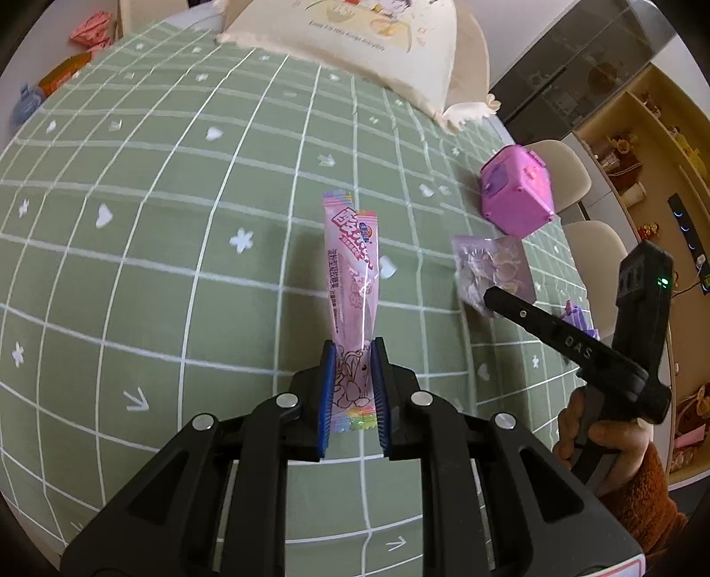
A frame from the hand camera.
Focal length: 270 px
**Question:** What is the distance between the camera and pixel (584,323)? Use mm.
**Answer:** Approximately 277 mm.

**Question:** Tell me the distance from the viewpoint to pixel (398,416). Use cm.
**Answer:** Somewhere near 7.5 cm.

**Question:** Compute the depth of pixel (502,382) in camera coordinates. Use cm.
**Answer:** 20.2 cm or so.

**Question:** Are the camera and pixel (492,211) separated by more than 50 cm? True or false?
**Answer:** False.

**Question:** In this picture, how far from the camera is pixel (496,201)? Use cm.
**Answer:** Pixel (496,201) sits about 26.4 cm away.

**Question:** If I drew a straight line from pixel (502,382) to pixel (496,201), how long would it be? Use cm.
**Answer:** That's roughly 19.1 cm.

